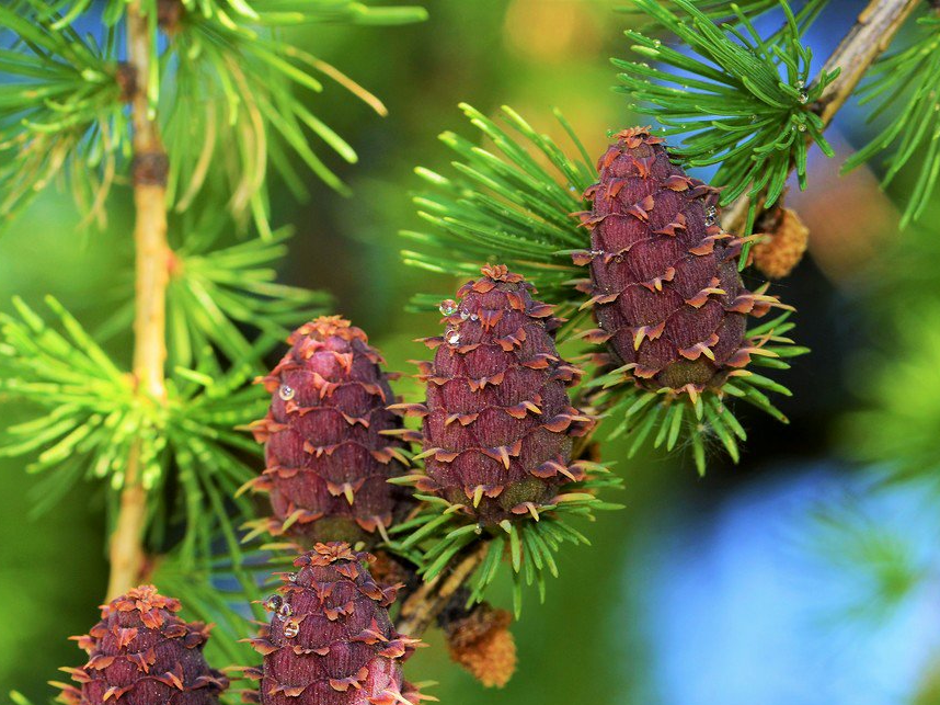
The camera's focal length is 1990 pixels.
From where the picture was taken, the purple-red cone near (665, 271) is about 9.1 inches away.
The surface at (609, 234) sits 9.2 inches from the camera.
The depth at the surface at (652, 160) is 9.2 inches.
The photo places the surface at (602, 421) at a depth of 9.4 inches.
The surface at (748, 347) appears at a camera distance of 9.2 inches.
